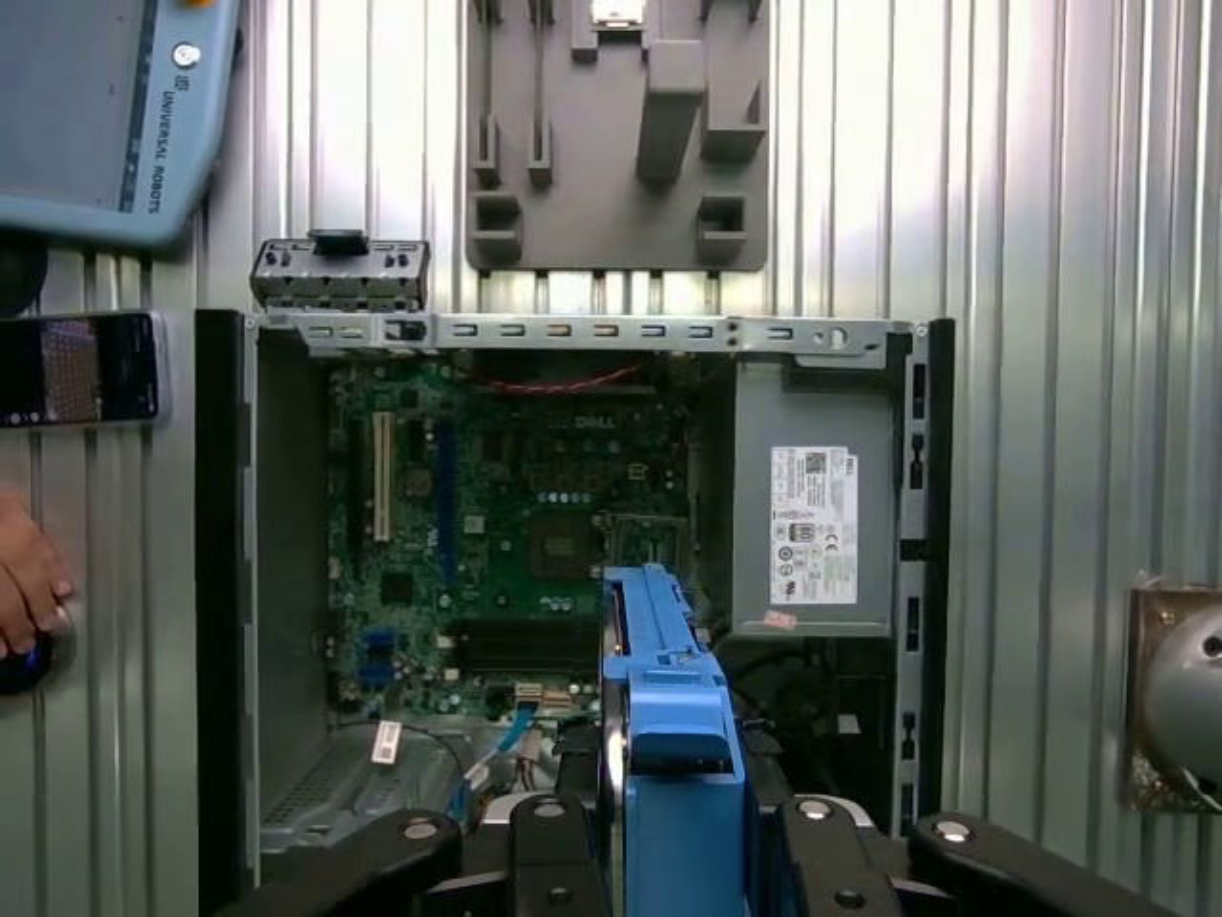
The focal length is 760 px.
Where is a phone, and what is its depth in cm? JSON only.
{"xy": [73, 371], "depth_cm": 51.3}
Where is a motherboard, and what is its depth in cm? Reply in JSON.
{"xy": [485, 491], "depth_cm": 50.9}
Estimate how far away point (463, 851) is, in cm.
10.8
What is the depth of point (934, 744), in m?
0.361
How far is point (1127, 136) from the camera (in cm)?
52.4
